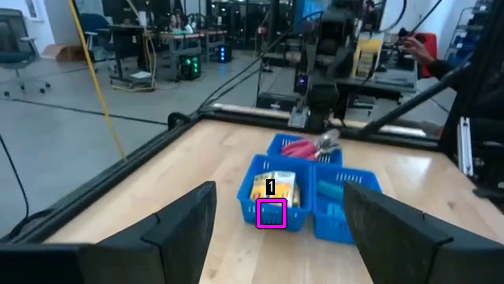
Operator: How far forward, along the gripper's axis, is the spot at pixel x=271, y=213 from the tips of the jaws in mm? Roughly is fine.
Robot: 229 millimeters
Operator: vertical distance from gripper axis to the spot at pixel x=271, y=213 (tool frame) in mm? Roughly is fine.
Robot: 173 millimeters down
